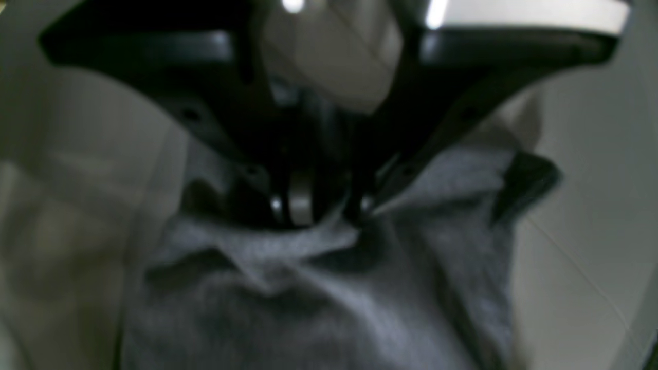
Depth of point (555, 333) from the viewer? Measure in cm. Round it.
Roughly 23 centimeters.
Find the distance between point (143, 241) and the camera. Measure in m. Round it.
Somewhere near 0.14 meters.
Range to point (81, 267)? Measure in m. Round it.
I'd say 0.14 meters.
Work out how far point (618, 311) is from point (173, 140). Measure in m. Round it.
Somewhere around 0.41 meters.
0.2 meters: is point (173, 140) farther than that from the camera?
nope
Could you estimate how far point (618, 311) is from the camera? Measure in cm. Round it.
Its depth is about 26 centimeters.
